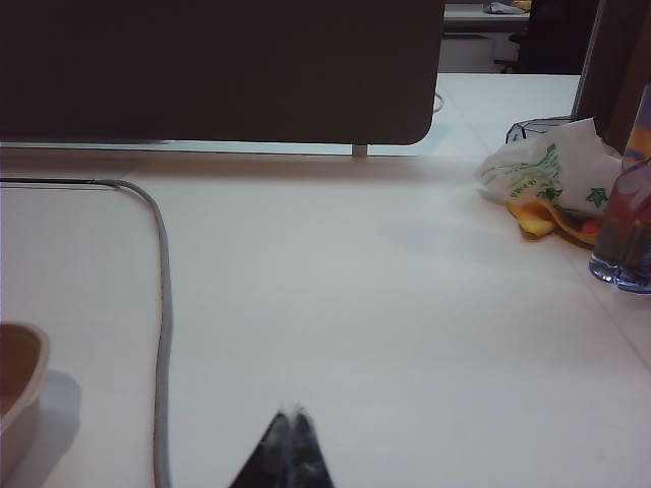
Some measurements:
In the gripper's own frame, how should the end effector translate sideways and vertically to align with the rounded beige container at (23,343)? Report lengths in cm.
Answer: Left by 17.5 cm / down by 11.1 cm
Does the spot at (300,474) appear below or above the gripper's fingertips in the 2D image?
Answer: Below
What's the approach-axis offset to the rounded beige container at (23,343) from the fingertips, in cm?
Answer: About 13.6 cm
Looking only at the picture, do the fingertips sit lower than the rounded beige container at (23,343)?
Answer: Yes
